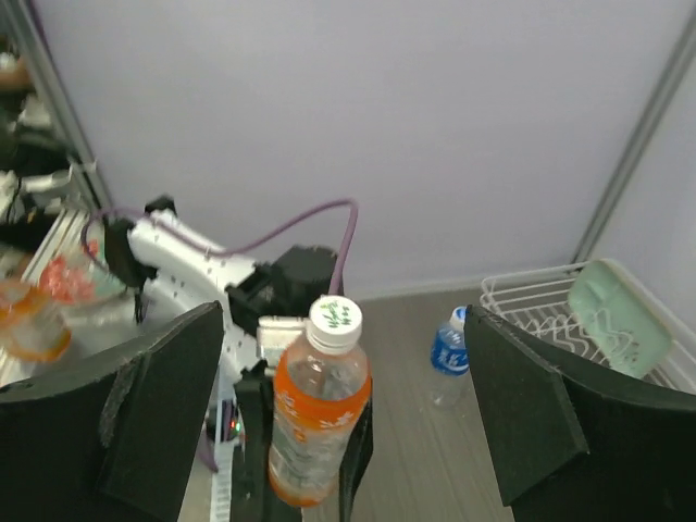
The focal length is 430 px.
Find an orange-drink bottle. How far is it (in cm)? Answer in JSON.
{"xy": [322, 383], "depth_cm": 25.1}
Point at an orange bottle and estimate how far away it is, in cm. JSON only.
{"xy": [35, 336], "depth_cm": 73.9}
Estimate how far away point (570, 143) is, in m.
0.83
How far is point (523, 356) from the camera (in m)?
0.10
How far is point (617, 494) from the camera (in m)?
0.07
